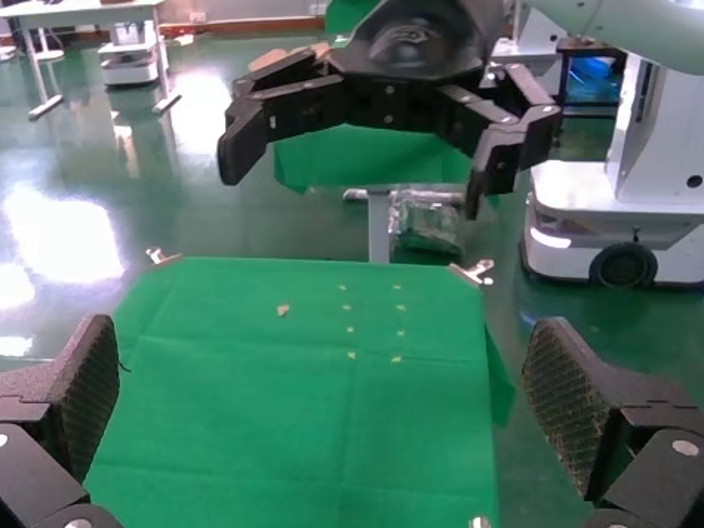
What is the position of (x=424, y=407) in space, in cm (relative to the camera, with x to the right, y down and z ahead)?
(8.6, 17.4, 78.1)

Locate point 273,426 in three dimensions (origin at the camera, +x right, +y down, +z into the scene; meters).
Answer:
(-0.094, 0.192, 0.747)

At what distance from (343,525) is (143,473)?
0.750 feet

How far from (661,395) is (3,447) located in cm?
12.0

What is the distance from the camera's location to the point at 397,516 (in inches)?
25.28

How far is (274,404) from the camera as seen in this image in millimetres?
780

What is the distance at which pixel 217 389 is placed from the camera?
79.8 centimetres

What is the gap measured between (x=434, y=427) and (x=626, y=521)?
683 mm

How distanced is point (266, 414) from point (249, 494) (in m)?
0.119

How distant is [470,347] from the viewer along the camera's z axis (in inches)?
34.89

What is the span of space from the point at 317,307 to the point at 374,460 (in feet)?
1.002

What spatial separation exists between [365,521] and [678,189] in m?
1.414

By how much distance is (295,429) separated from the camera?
74.2 centimetres

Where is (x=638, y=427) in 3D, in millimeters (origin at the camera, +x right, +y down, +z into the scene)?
(50, 29, 117)

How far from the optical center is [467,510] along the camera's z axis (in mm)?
650

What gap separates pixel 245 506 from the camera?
647 millimetres

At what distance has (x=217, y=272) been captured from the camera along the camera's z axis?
3.433 ft

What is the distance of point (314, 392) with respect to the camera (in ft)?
2.624
